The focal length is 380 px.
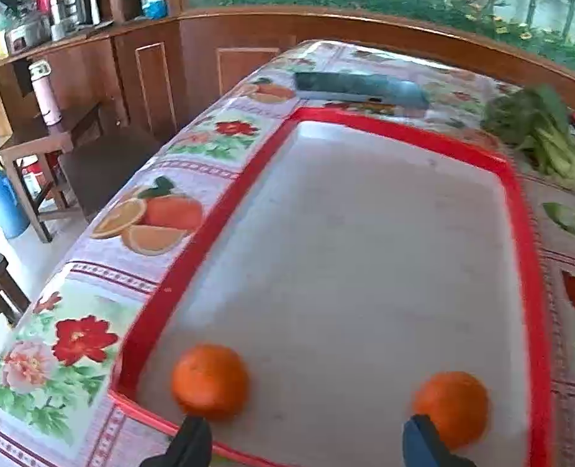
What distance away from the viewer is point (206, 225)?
0.223 m

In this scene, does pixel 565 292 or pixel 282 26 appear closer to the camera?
pixel 565 292

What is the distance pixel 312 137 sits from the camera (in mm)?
351

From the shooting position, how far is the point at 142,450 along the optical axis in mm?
148

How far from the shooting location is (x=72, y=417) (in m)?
0.155

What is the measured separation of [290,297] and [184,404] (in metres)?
0.090

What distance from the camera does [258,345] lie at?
191 mm

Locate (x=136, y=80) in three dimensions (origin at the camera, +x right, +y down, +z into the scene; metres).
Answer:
(-0.550, -0.595, 1.268)

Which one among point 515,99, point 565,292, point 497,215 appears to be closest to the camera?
point 565,292

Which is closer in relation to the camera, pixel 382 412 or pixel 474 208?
pixel 382 412

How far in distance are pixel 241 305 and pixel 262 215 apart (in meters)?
0.079

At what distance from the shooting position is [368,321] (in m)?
0.203

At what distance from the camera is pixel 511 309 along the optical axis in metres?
0.210

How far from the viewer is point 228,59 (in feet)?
4.192

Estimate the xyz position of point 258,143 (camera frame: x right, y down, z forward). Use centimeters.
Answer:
(-2.6, -8.4, 34.4)

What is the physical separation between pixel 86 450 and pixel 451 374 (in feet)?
0.585

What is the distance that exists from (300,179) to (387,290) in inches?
4.84

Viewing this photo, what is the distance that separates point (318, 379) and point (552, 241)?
237 millimetres

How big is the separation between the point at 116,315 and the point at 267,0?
127.3 cm

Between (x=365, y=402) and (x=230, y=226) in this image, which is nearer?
(x=365, y=402)

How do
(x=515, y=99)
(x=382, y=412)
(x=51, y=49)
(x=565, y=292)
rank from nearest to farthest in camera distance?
(x=382, y=412), (x=565, y=292), (x=515, y=99), (x=51, y=49)

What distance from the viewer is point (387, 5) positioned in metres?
1.086

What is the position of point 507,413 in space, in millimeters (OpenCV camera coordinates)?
(117, 89, 159)
